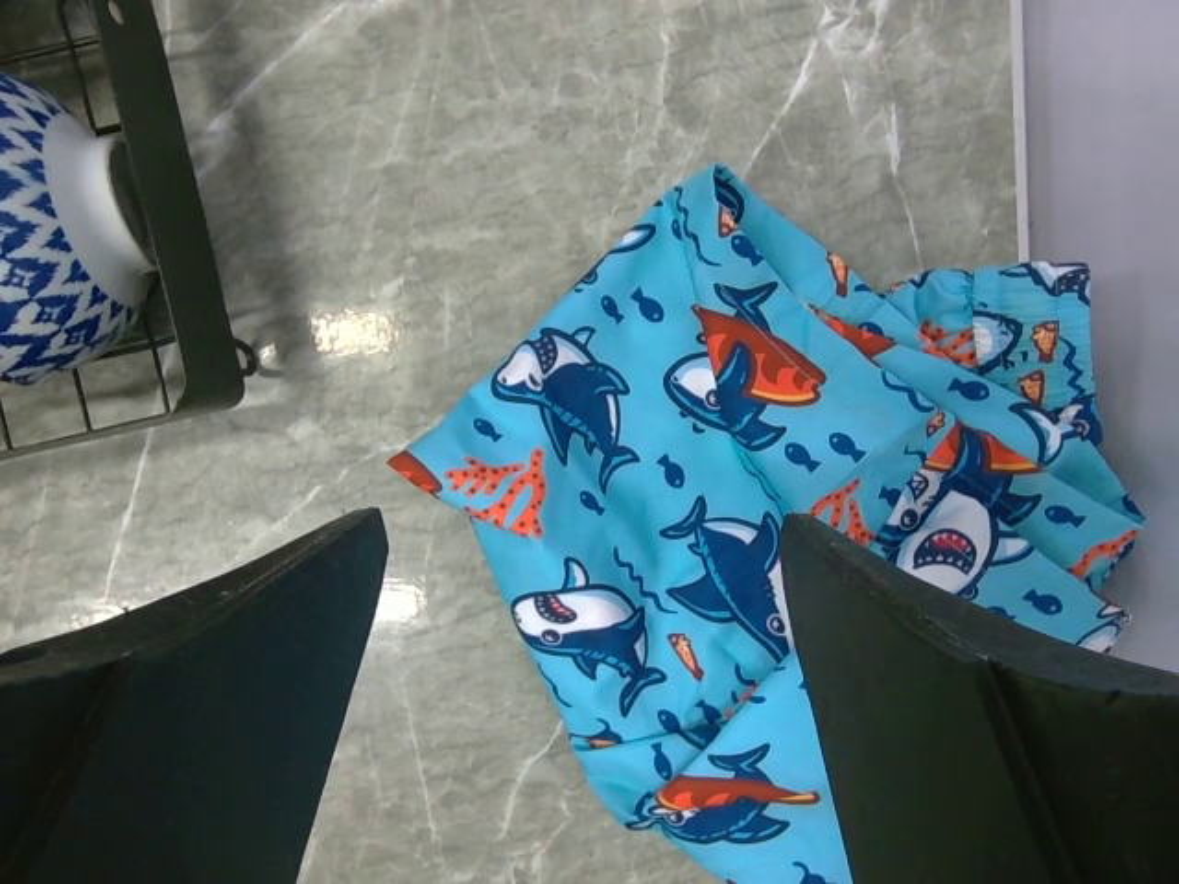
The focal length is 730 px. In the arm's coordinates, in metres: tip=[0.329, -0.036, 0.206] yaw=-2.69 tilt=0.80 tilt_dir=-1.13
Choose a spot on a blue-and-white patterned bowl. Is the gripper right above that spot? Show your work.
Blue-and-white patterned bowl: at (76, 267)
Going straight down, the gripper lands at: (590, 448)
Offset right in the image ~ -0.176 m
Offset up in the image ~ 0.069 m
Image right, in the arm's axes = (cos(yaw), sin(yaw)) = (cos(-2.69), sin(-2.69)) = (-0.900, -0.436)
Image up, in the arm's axes = (-sin(yaw), cos(yaw)) = (0.436, -0.900)
Move = offset right * image right + offset up * image up = -0.176 * (-0.900, -0.436) + 0.069 * (0.436, -0.900) = (0.188, 0.015) m
Target = tip + move = (0.329, -0.036) + (0.188, 0.015) = (0.517, -0.021) m
Length of the move = sqrt(0.188**2 + 0.015**2) = 0.189 m
Lined up (within 0.02 m)? 0.189 >= 0.02, so no
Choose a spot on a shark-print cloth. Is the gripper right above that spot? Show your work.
Shark-print cloth: at (719, 385)
Going straight down, the gripper lands at: (590, 448)
Offset right in the image ~ 0.056 m
Offset up in the image ~ 0.028 m
Image right, in the arm's axes = (cos(yaw), sin(yaw)) = (cos(-2.69), sin(-2.69)) = (-0.900, -0.436)
Image up, in the arm's axes = (-sin(yaw), cos(yaw)) = (0.436, -0.900)
Move = offset right * image right + offset up * image up = 0.056 * (-0.900, -0.436) + 0.028 * (0.436, -0.900) = (-0.038, -0.050) m
Target = tip + move = (0.329, -0.036) + (-0.038, -0.050) = (0.291, -0.086) m
Length of the move = sqrt((-0.038)**2 + (-0.050)**2) = 0.063 m
Lined up (within 0.02 m)? 0.063 >= 0.02, so no
